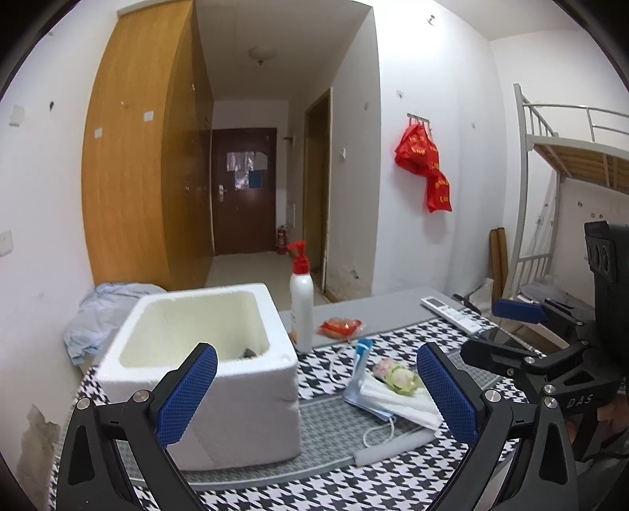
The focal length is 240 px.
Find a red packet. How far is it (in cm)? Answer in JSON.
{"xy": [339, 327], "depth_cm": 47.5}
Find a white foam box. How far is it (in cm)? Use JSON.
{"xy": [245, 412], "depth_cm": 17.4}
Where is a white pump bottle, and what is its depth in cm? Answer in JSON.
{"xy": [302, 306], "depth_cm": 39.6}
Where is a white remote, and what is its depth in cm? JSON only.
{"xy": [452, 312], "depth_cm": 52.7}
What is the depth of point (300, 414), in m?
0.296
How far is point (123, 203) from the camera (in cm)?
100.1
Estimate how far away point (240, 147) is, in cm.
324.5
